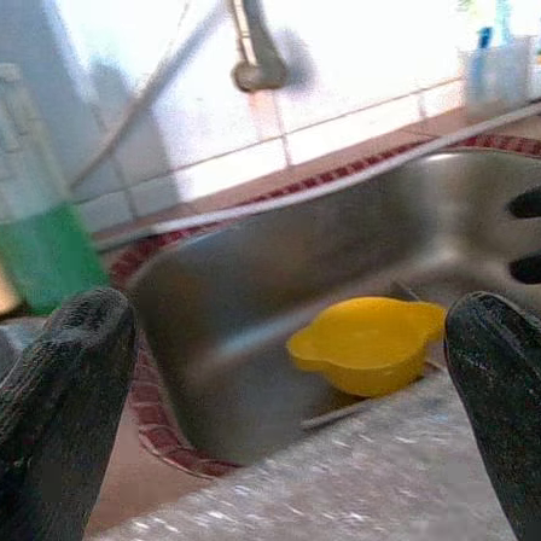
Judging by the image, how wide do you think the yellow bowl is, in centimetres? 11.4 centimeters
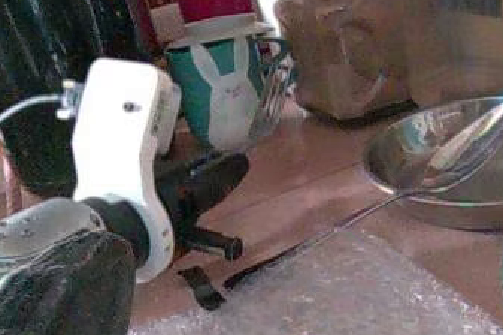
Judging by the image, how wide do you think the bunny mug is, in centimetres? 8.6 centimeters
